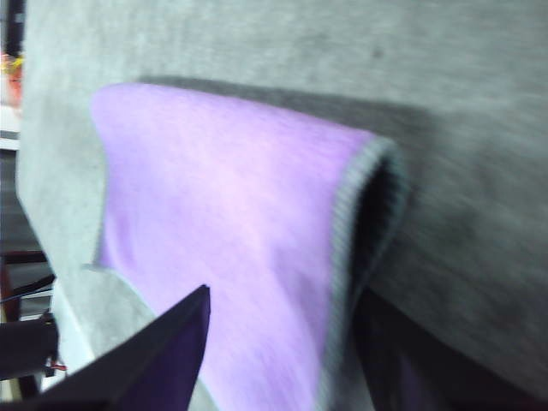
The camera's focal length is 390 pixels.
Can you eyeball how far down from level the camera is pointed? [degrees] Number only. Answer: 40
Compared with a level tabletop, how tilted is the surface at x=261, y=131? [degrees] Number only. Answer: 14
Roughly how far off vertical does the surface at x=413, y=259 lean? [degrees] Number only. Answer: 90
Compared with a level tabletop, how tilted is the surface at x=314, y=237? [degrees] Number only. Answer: 17
